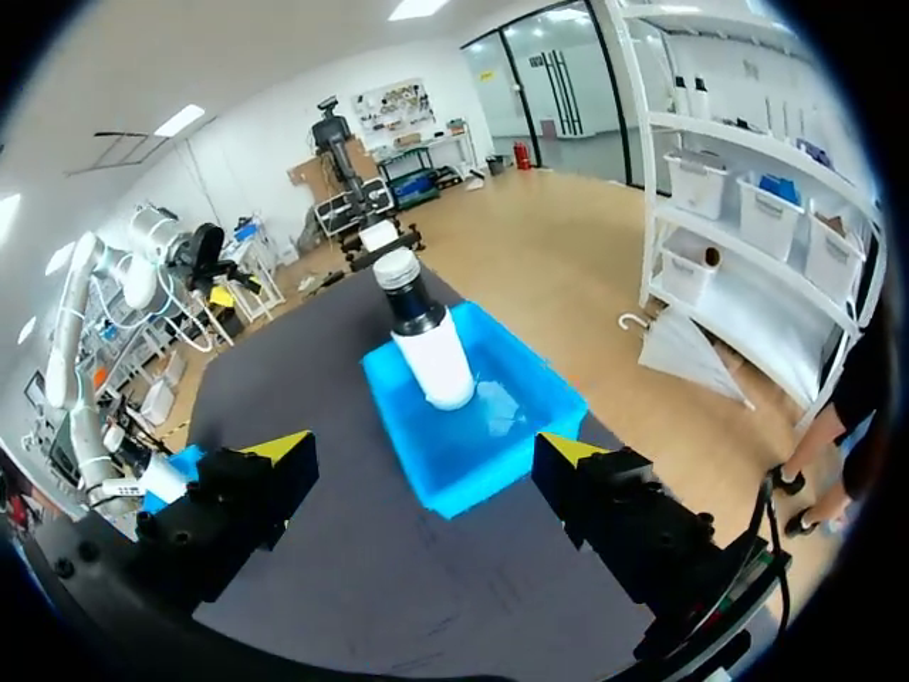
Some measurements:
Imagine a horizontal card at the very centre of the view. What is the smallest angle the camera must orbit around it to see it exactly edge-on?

Approx. 42 deg

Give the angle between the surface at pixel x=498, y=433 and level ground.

Approx. 2 deg

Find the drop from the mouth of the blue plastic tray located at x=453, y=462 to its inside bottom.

Approx. 7.4 cm

